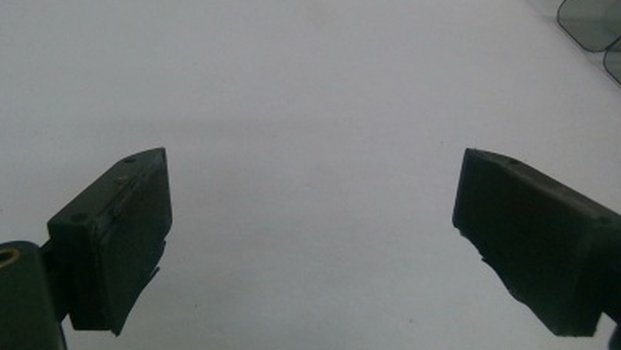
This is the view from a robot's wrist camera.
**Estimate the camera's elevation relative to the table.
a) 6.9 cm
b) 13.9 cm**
b

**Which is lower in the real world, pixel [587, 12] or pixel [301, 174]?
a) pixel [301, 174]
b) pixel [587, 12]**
a

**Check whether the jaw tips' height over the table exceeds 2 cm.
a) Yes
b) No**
a

